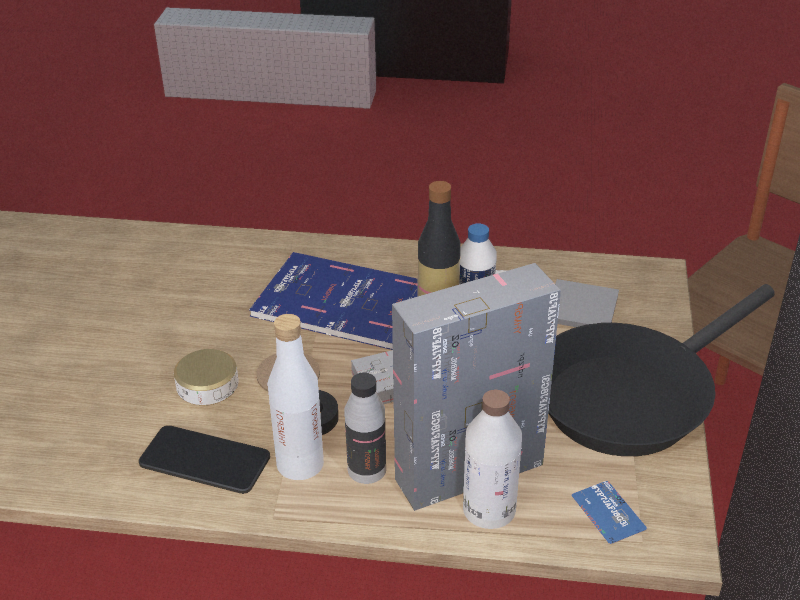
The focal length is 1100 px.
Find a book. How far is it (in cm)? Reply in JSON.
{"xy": [336, 298], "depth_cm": 164.9}
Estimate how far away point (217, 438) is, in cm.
143.0
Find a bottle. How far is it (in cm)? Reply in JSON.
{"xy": [492, 464], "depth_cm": 124.7}
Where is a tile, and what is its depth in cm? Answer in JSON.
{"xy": [585, 303], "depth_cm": 163.9}
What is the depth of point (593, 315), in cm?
161.6
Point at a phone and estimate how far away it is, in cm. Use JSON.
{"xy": [205, 459], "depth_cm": 140.0}
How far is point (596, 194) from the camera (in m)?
3.605
